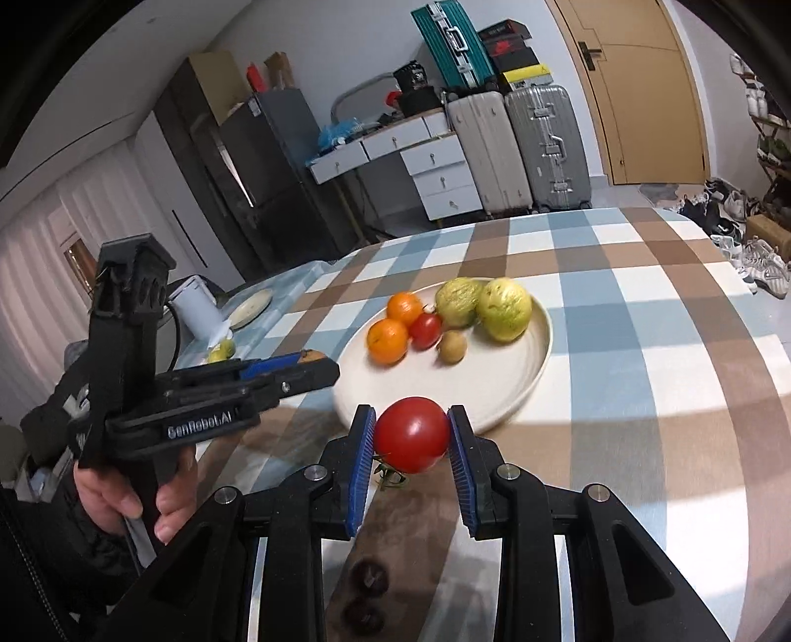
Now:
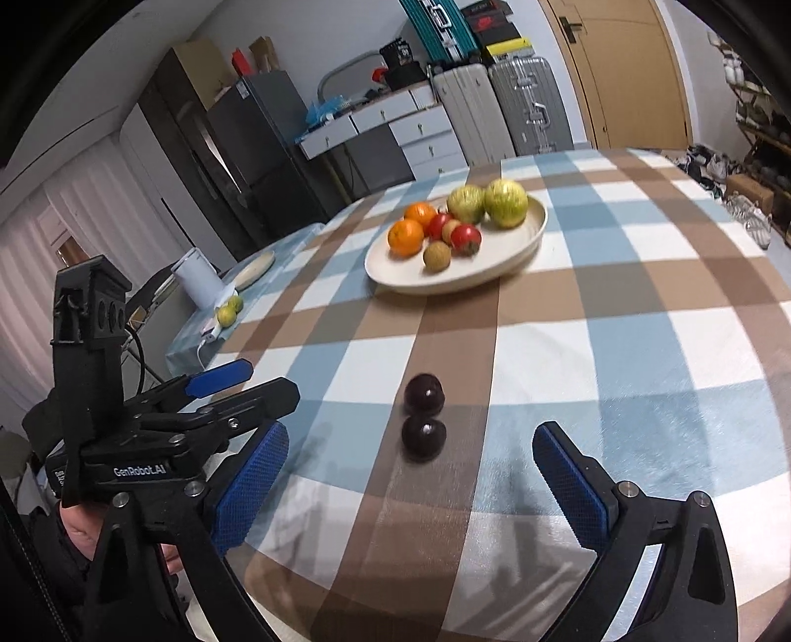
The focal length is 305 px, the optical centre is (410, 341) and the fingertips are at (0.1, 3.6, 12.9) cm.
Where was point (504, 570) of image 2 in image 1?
out of view
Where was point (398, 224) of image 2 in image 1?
[378, 324]
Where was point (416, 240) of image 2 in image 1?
[398, 346]
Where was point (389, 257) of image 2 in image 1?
[366, 364]
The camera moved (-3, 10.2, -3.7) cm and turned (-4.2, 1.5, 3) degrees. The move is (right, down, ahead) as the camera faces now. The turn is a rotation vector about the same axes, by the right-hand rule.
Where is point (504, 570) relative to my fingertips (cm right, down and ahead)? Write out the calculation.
Same point in image 1: out of view, so can't triangulate
Depth: about 10.9 cm
Right of the camera: about 4.5 cm
Down from the camera: about 10.9 cm
From the fingertips = (right, down, depth) - fingertips = (4.5, 10.9, 10.9) - (0.1, 3.6, 12.9) = (4.4, 7.3, -2.0) cm
Is that point where the fingertips would close? no
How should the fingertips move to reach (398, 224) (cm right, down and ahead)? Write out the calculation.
Same point in image 1: (378, 324)
Lens distortion: too large to triangulate
Depth: about 33.4 cm
Right of the camera: about -1.4 cm
Down from the camera: about -13.6 cm
From the fingertips = (right, down, depth) - fingertips = (-1.4, -13.6, 33.4) - (0.1, 3.6, 12.9) = (-1.5, -17.2, 20.5) cm
Is that point where the fingertips would close? no
